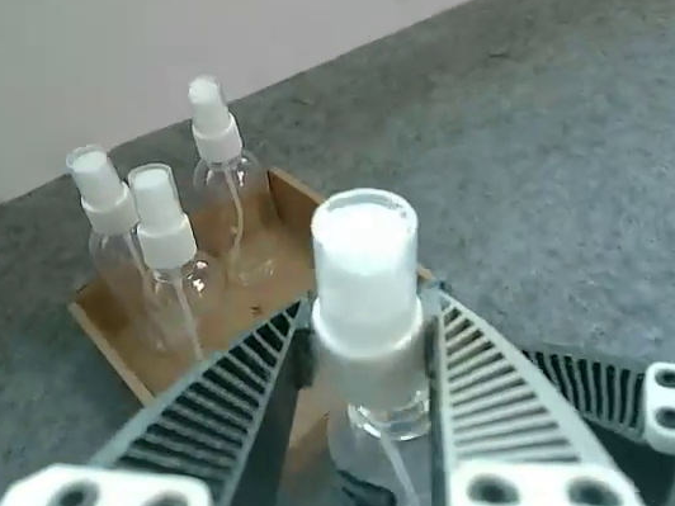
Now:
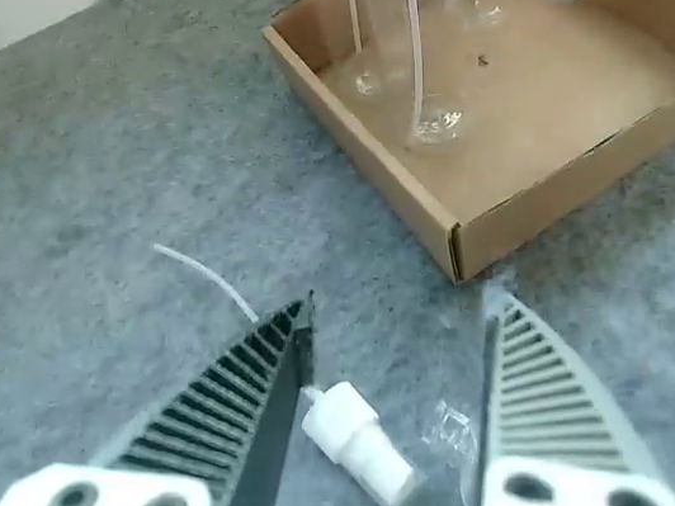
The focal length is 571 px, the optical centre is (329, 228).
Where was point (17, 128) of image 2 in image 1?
out of view
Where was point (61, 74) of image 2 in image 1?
out of view
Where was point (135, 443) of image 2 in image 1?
on the gripper
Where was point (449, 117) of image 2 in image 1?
hidden
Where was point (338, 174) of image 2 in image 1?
hidden
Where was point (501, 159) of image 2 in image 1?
hidden
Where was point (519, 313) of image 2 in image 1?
on the gripper
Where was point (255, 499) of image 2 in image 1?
on the gripper
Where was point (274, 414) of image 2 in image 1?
on the gripper
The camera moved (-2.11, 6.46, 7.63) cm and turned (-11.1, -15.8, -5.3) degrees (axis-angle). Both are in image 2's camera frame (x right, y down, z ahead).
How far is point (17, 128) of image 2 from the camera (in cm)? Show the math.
In image 1: out of view, so can't triangulate
Depth ~ 35.2 cm
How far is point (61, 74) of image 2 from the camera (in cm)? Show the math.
In image 1: out of view, so can't triangulate
Depth ~ 37.1 cm
